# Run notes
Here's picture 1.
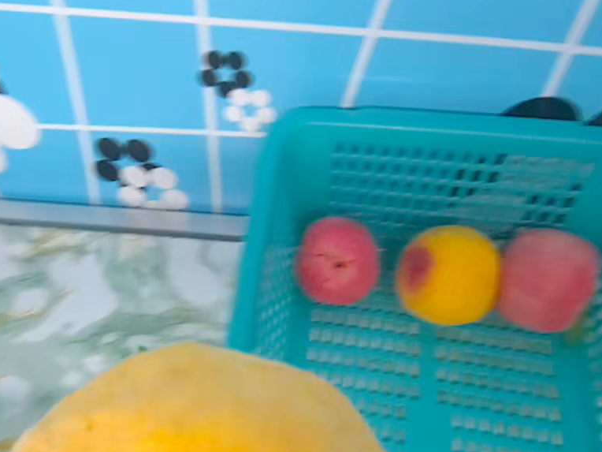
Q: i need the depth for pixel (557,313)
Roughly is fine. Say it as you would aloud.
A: thirty-nine centimetres
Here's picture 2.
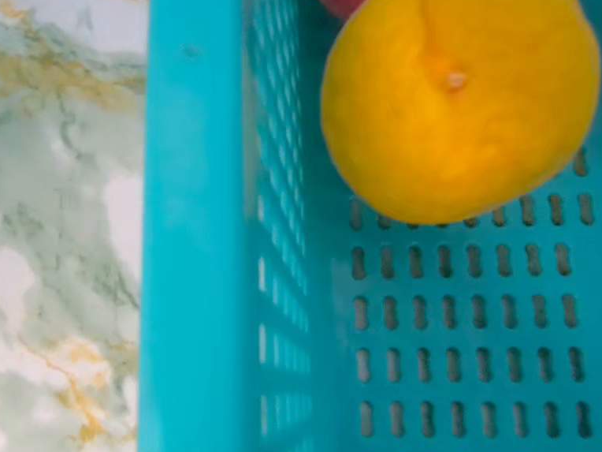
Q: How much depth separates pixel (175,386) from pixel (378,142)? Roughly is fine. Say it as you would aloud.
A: six centimetres
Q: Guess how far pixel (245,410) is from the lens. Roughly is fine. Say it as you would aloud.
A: seven centimetres
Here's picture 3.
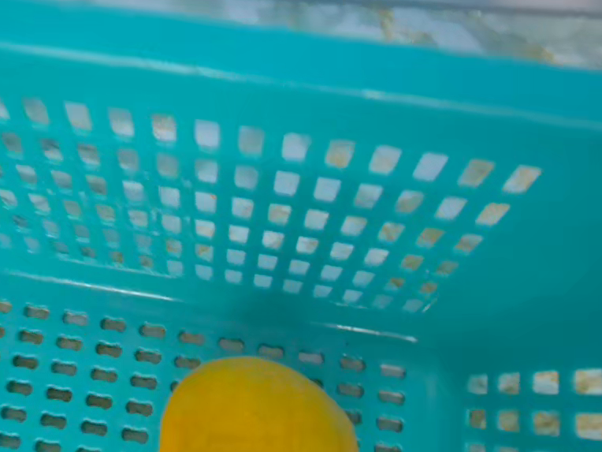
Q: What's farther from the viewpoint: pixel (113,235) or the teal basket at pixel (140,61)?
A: pixel (113,235)
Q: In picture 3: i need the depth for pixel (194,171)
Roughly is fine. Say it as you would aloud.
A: fourteen centimetres
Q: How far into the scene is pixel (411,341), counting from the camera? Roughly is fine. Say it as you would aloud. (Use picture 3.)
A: twenty-one centimetres
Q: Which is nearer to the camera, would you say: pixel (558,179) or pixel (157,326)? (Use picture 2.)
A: pixel (157,326)
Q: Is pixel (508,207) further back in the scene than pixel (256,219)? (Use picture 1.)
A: yes
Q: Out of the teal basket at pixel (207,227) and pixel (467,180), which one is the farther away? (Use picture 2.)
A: pixel (467,180)
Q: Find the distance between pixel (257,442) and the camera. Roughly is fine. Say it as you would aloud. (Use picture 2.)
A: eight centimetres
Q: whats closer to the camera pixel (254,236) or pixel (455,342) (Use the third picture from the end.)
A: pixel (254,236)
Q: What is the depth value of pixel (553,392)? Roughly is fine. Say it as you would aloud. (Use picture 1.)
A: forty centimetres
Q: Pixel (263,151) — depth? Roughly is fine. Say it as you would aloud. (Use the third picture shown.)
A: thirteen centimetres
